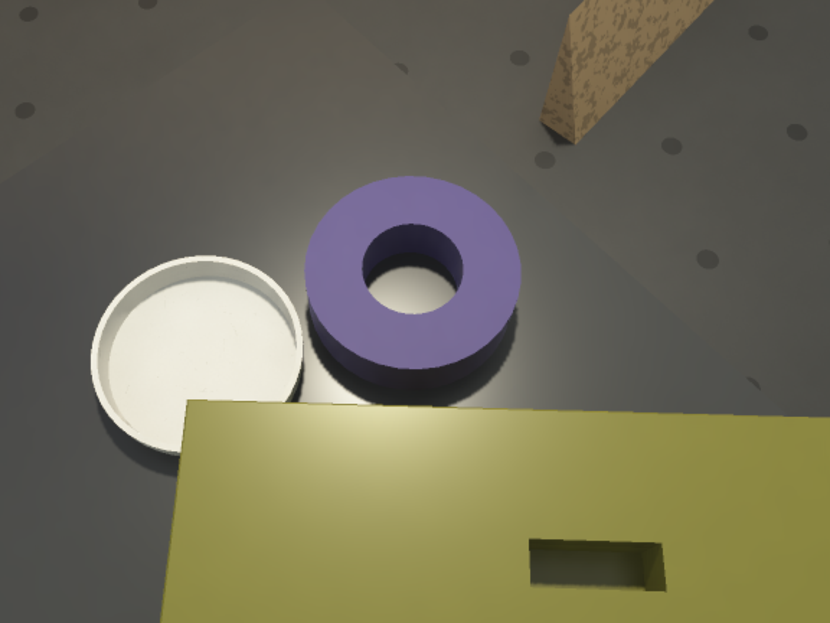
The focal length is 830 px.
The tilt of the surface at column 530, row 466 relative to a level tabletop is 0°.
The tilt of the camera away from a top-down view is 25°.
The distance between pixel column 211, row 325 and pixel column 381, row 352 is 0.06 meters.
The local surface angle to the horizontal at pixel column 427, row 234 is 89°.
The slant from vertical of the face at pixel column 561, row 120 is 0°.
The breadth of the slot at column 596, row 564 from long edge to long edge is 0.01 meters.
